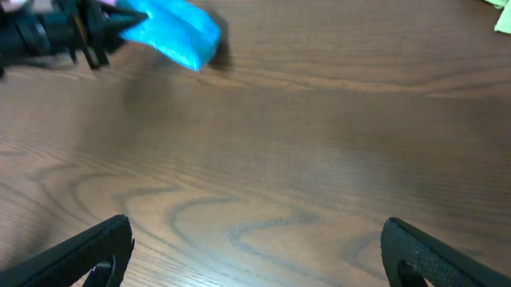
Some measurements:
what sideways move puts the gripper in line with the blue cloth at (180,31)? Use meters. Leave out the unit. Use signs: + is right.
-0.112

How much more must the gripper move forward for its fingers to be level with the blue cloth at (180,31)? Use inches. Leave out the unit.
13.7

